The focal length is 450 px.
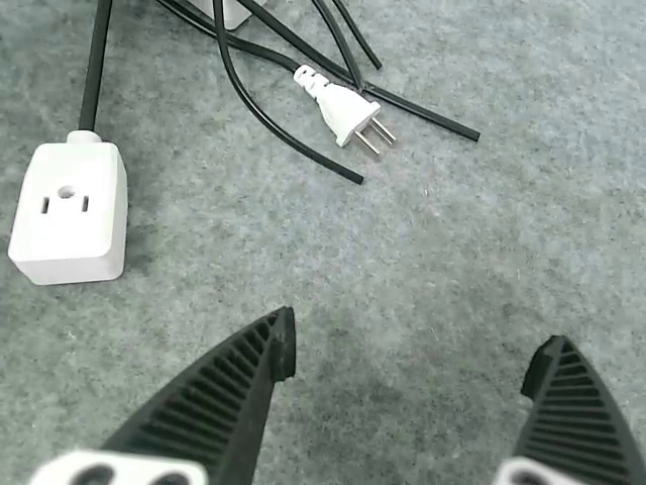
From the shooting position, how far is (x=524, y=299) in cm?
19.0

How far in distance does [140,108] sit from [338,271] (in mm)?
109

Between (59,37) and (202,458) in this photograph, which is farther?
(59,37)

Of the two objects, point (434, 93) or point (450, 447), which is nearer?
point (450, 447)

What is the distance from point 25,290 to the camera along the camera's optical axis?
0.521ft

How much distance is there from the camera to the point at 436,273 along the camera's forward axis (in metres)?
0.19

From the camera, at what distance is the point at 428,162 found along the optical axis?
209mm

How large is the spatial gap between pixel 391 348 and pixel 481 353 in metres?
0.04

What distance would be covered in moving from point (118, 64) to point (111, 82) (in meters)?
0.01

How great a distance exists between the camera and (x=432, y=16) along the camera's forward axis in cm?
25.1

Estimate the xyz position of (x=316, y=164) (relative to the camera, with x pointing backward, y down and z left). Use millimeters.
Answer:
(-198, -34, 7)

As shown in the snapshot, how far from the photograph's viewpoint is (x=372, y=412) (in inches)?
6.37

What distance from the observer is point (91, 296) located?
16.2 cm

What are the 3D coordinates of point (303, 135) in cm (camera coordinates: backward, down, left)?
(-20.3, -4.8, 1.3)

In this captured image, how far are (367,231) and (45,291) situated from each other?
121 mm

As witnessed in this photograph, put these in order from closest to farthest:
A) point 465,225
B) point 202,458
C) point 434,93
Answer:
point 202,458 → point 465,225 → point 434,93

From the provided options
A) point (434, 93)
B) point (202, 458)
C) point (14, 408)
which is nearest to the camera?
point (202, 458)

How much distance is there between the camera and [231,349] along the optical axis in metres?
0.10

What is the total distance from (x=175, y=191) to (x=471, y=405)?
0.460 ft

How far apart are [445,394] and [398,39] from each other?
177 millimetres

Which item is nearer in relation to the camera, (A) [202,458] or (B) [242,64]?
(A) [202,458]

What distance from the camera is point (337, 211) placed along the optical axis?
0.624 feet

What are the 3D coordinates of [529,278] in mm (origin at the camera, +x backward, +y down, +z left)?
(-194, 15, -84)
